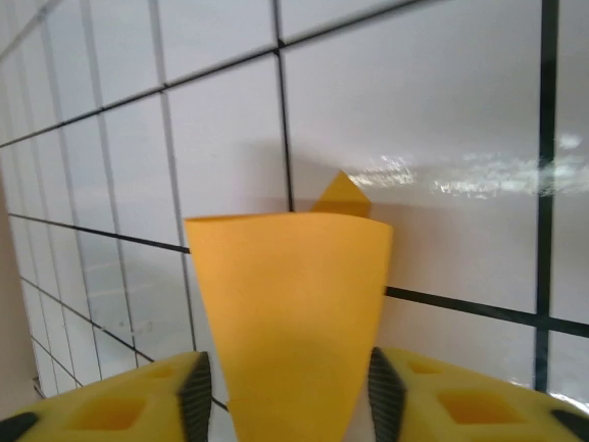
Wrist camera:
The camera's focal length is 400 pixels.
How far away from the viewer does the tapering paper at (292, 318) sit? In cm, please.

About 16 centimeters.

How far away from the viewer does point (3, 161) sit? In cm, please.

About 57 centimeters.

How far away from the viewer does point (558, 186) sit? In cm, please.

About 11 centimeters.

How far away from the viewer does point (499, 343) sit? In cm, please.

About 13 centimeters.

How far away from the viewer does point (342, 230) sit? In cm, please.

About 14 centimeters.

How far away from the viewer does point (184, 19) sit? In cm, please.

About 21 centimeters.

